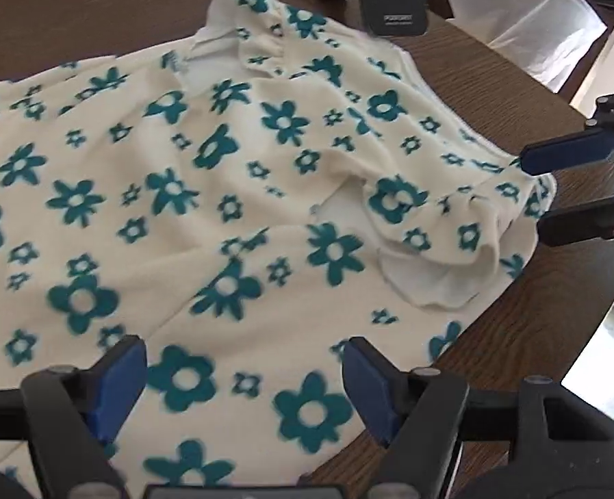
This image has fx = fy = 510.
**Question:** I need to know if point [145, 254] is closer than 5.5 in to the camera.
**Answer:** no

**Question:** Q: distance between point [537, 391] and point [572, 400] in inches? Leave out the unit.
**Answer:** 0.3

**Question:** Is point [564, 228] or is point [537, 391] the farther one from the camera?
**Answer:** point [564, 228]

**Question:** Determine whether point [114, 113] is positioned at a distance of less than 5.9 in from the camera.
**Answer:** no

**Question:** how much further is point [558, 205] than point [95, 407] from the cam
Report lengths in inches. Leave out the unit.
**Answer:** 8.9

